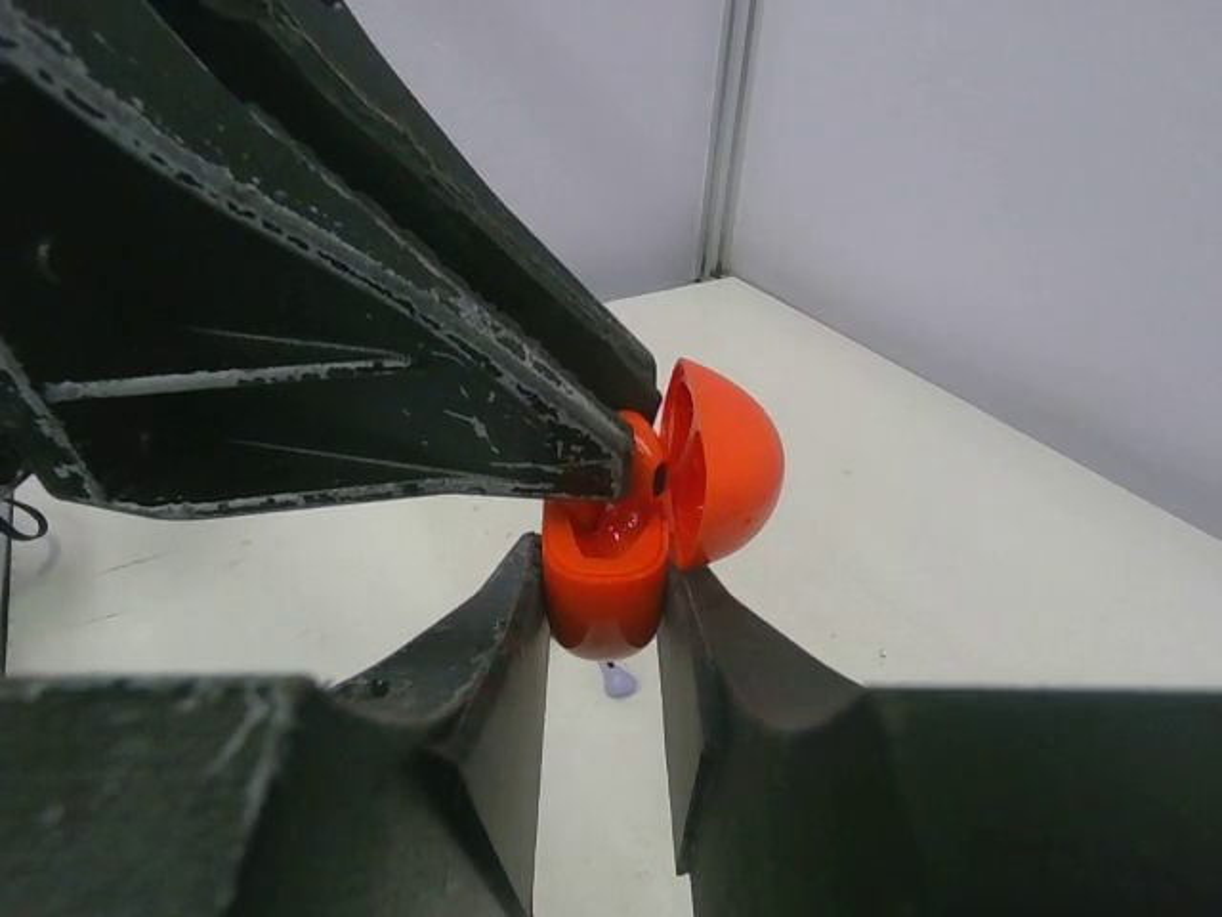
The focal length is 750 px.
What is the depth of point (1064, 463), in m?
0.578
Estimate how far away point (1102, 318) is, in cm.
55.6
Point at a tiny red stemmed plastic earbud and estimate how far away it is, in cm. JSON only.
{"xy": [707, 482], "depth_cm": 10.9}
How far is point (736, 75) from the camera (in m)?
0.789
